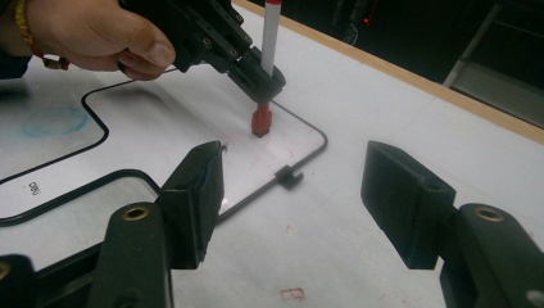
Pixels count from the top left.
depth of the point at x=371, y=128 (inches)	12.1
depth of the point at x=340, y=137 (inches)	11.3
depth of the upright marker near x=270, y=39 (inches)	7.8
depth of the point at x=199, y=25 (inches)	7.6
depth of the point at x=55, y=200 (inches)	7.4
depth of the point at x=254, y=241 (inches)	7.4
